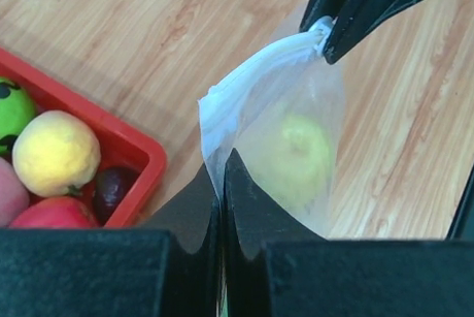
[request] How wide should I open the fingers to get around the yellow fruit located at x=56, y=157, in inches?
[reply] It measures about 3.0 in.
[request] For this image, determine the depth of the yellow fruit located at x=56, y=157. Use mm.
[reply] Its depth is about 357 mm.
